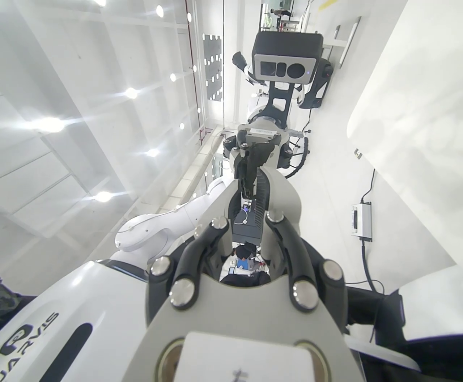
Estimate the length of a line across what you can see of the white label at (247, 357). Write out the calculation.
Physical span ≈ 3.6 cm
Endpoints: (180, 357), (310, 357)
Span in pixels = 310 - 180 = 130 px
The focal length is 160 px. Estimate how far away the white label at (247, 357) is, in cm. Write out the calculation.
Depth = focal length × physical span / span in pixels = 160 × 3.6 / 130 = 4.4 cm
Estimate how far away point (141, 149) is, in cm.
460.9
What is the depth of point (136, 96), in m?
4.190
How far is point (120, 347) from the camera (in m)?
0.264
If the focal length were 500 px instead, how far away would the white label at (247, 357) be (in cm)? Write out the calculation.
Depth = focal length × physical span / span in pixels = 500 × 3.6 / 130 = 13.8 cm
